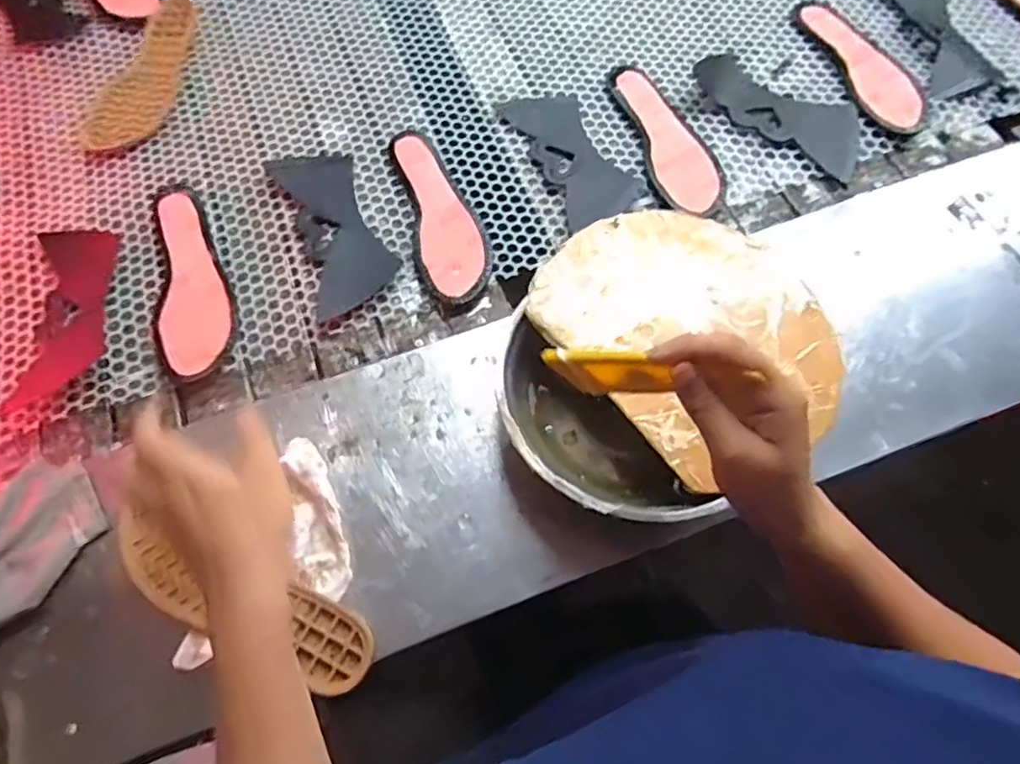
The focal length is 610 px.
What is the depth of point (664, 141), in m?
0.67
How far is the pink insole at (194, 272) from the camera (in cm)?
62.8
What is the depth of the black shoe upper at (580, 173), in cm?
68.3
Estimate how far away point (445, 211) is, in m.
0.65
